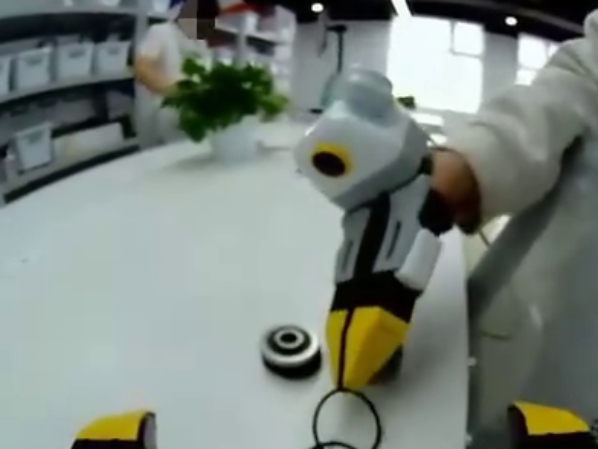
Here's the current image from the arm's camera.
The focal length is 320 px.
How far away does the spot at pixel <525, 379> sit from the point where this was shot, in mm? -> Around 176 mm.
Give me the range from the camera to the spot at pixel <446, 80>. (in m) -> I'd say 4.062 m.
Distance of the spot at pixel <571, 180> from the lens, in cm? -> 21.8 cm.
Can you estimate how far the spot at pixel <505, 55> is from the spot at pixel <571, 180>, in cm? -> Looks like 504.2 cm.
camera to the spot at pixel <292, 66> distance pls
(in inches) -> The spot at pixel <292, 66> sits about 175.8 in away.
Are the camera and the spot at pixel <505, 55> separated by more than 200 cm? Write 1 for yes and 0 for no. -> 1
